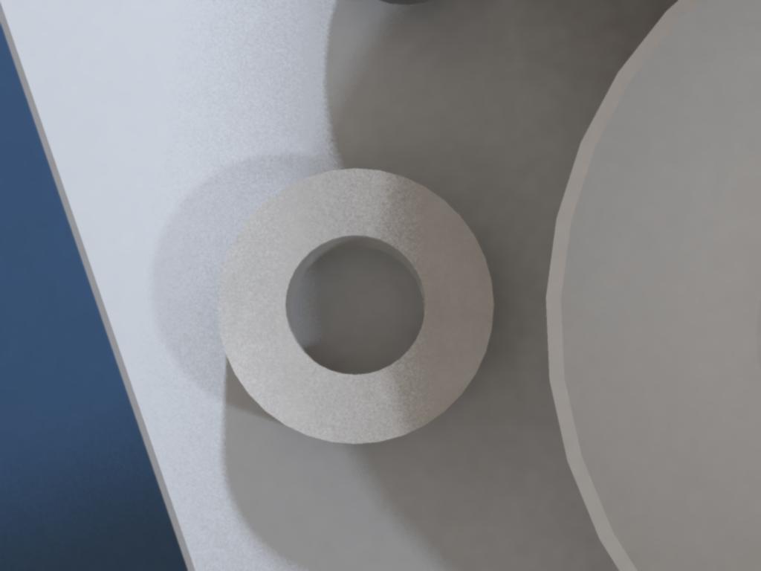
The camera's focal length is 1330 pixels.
The point at 481,390 lies at roughly 319 millimetres from the camera.
The point at 146,314 lies at roughly 323 millimetres from the camera.
The point at 650,433 lies at roughly 297 millimetres from the camera.
